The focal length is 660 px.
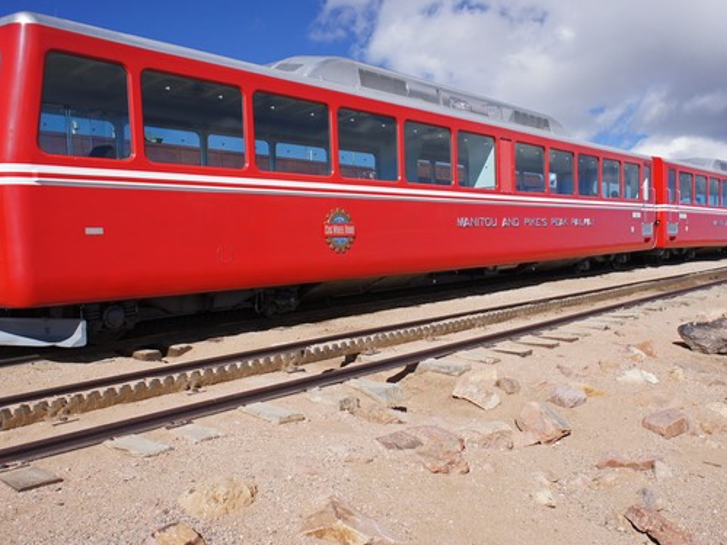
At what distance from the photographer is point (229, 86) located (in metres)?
7.21

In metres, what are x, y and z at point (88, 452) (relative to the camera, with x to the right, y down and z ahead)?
(-1.57, 1.03, 3.74)

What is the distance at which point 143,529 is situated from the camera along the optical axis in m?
2.81

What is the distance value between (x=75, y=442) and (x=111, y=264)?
2685mm

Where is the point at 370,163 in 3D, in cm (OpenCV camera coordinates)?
(10, -146, 891)

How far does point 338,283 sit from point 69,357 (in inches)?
148

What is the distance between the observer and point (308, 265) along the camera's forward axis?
26.3ft

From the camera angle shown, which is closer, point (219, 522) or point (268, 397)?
point (219, 522)

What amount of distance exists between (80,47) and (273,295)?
12.1ft

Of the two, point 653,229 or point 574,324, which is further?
point 653,229

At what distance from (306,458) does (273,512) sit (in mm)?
632

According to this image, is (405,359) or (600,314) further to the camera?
(600,314)

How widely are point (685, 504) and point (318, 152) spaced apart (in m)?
5.93

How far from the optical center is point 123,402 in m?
4.90

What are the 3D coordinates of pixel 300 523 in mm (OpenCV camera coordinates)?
(-279, 1120, 2903)

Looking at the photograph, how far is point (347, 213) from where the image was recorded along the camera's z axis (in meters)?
8.49

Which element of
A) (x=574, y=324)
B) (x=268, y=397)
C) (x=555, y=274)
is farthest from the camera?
(x=555, y=274)

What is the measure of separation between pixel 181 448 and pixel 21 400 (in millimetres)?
1874

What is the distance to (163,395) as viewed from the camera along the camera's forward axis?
5129mm

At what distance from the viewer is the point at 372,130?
9.00 metres

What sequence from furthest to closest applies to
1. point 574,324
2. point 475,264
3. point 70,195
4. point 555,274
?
point 555,274 > point 475,264 > point 574,324 > point 70,195

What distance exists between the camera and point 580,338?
24.1 feet

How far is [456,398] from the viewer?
194 inches
